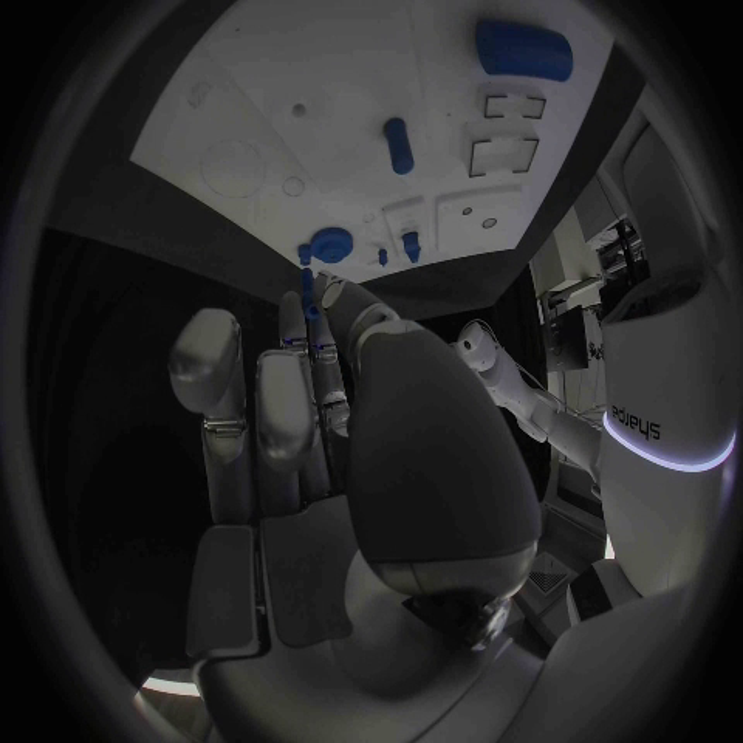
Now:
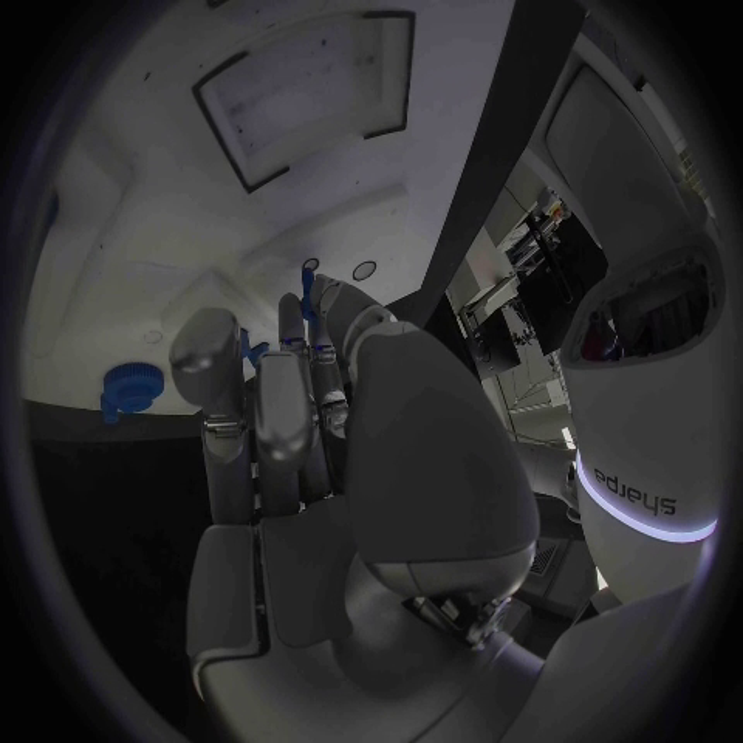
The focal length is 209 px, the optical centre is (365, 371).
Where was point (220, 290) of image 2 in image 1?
[420, 205]
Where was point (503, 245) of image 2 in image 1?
[594, 242]
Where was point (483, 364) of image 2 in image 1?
[553, 356]
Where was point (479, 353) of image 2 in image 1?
[551, 344]
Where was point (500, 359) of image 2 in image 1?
[570, 357]
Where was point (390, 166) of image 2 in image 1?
[515, 176]
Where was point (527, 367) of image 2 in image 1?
[595, 384]
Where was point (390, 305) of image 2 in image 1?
[493, 253]
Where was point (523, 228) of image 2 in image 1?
[613, 233]
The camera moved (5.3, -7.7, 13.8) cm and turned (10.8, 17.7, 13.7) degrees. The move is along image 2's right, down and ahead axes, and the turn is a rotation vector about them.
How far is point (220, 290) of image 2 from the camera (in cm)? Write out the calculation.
Match in image 1: (420, 205)
Lens distortion: too large to triangulate
Estimated depth ≈ 11.2 cm
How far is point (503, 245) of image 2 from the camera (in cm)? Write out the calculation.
Match in image 1: (594, 242)
Lens distortion: too large to triangulate
Estimated depth ≈ 83.2 cm
